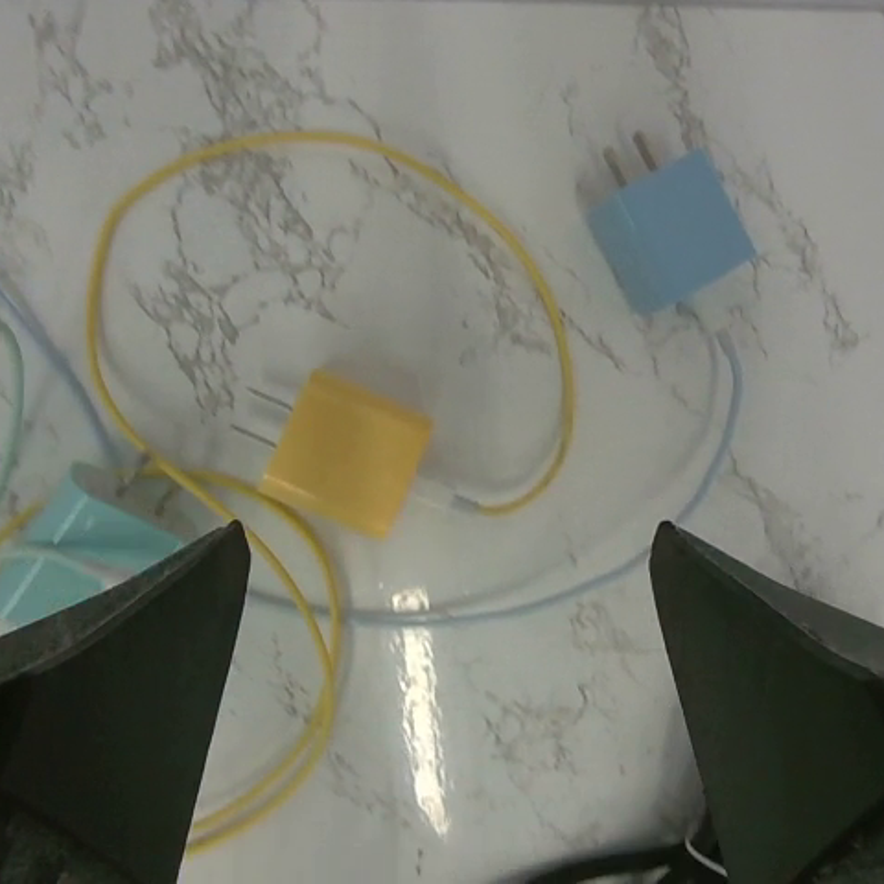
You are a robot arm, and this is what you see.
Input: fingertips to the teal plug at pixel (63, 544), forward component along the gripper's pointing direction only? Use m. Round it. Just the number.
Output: 0.03
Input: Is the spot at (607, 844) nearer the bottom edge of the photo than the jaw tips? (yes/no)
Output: Yes
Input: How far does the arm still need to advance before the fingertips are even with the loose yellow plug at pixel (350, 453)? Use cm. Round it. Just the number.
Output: 6
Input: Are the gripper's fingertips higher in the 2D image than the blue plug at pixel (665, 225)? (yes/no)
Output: No
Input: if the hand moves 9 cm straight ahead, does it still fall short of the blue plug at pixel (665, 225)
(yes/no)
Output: Yes
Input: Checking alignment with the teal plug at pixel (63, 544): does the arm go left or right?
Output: left
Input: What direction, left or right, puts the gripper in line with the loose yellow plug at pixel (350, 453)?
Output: left
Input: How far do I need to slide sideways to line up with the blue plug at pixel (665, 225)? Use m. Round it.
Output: 0.07 to the right
